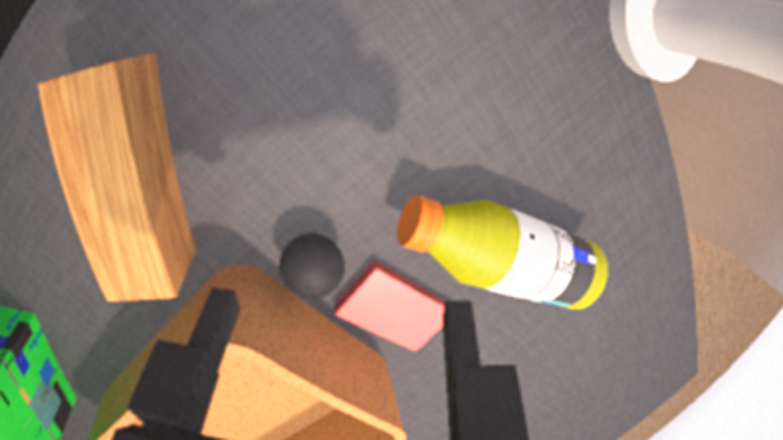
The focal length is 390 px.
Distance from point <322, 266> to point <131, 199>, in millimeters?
About 107 mm
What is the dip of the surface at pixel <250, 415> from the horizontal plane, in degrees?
About 0°
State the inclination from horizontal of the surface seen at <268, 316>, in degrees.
About 90°
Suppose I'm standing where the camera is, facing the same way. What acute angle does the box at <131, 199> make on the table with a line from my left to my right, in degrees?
About 89°
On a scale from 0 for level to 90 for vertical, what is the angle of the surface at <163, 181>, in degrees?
About 90°
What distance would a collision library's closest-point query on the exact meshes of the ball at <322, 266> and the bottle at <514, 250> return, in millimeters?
About 34 mm
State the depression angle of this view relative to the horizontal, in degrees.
About 60°
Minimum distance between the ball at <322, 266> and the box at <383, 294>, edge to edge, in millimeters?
About 20 mm
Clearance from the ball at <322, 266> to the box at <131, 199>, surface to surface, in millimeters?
About 56 mm
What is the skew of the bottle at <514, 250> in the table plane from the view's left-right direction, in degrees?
About 25°
